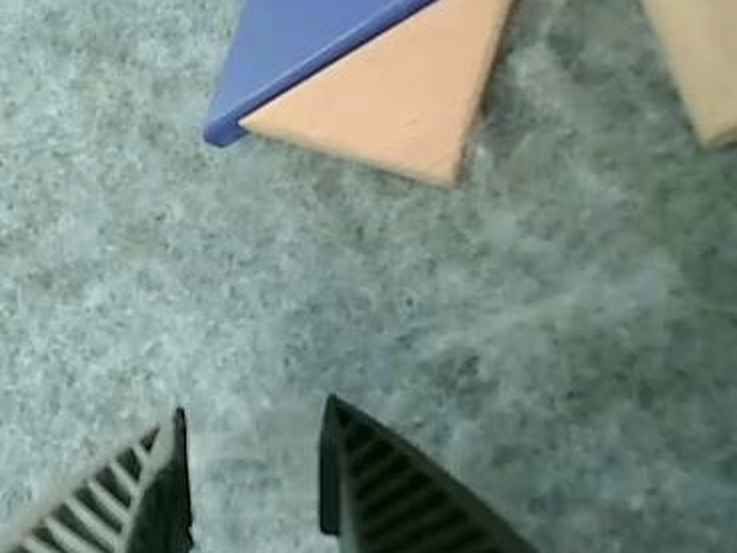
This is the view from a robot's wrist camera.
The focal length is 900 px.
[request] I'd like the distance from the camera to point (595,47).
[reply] Somewhere near 13.5 cm.
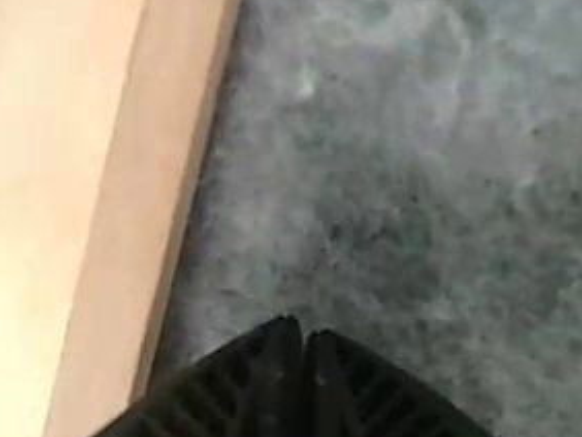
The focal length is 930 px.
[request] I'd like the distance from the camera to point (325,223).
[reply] Somewhere near 12.0 cm.
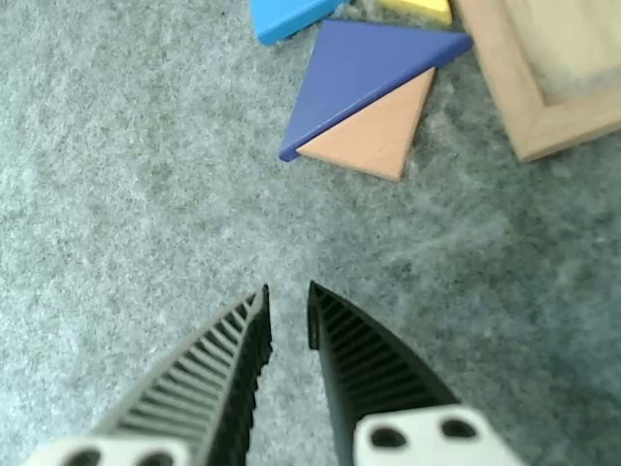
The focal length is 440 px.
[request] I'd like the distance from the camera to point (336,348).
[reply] Somewhere near 9.8 cm.
